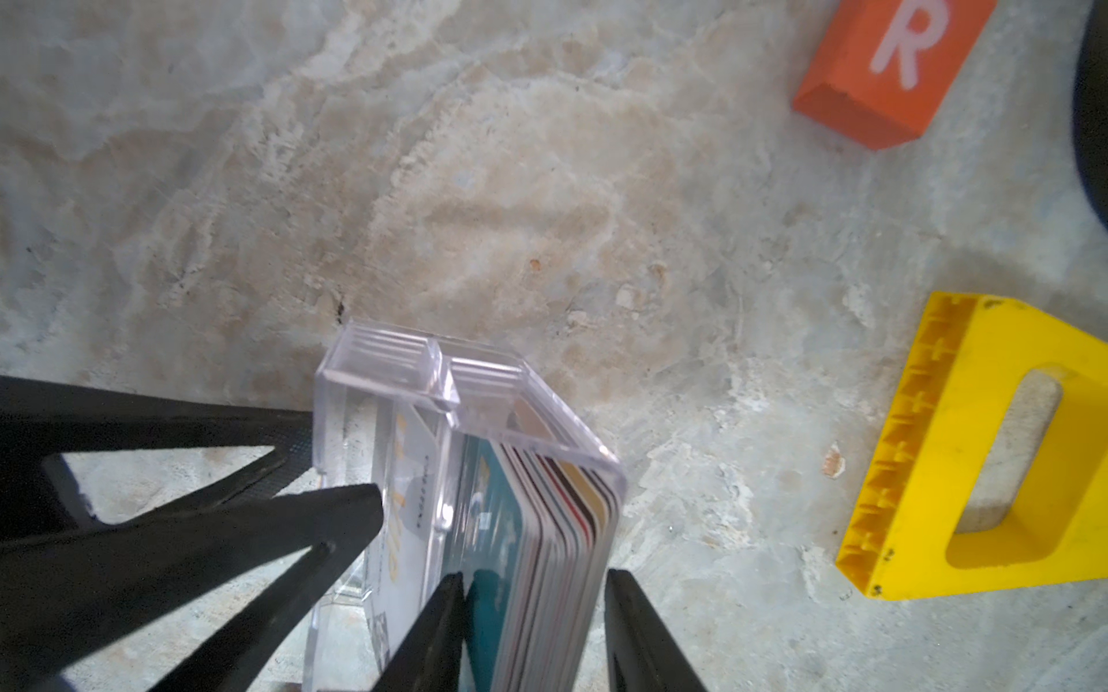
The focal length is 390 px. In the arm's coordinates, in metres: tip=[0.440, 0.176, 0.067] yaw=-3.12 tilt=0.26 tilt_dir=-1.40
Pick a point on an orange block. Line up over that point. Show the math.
Orange block: at (894, 49)
Going straight down, the gripper lands at: (536, 489)
Error right in the image ≈ 0.087 m
Error up in the image ≈ 0.121 m
Image right, in the arm's axes = (cos(yaw), sin(yaw)) = (cos(-3.12), sin(-3.12)) = (-1.000, -0.022)
Image up, in the arm's axes = (-sin(yaw), cos(yaw)) = (0.022, -1.000)
Move = error right × image right + error up × image up = 0.087 × (-1.000, -0.022) + 0.121 × (0.022, -1.000) = (-0.084, -0.123) m
Goal = tip + move = (0.440, 0.176) + (-0.084, -0.123) = (0.356, 0.053) m
Distance to move = √((-0.084)² + (-0.123)²) = 0.149 m
Lined up already (within 0.02 m)? 0.149 ≥ 0.02, so no
